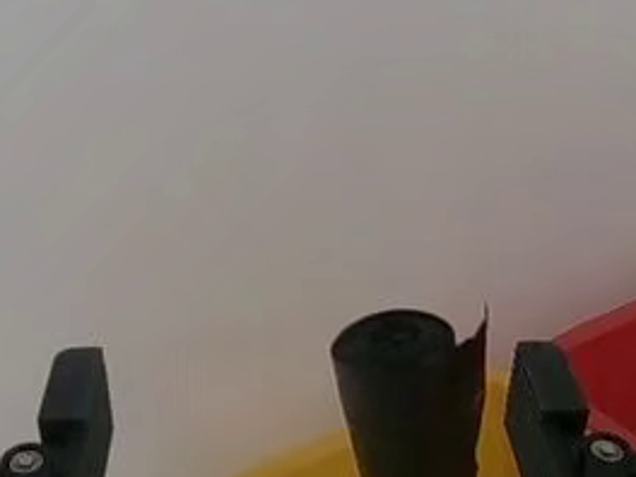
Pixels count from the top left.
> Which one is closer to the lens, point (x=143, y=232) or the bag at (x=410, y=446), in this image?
The closer one is the bag at (x=410, y=446).
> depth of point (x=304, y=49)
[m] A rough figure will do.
Somewhere near 0.42 m.
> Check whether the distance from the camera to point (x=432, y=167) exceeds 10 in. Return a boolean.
True
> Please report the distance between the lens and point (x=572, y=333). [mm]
It's roughly 494 mm from the lens.
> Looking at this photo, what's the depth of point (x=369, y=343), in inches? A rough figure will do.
Maybe 13 in.
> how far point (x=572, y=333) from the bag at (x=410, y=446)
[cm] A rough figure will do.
About 20 cm.
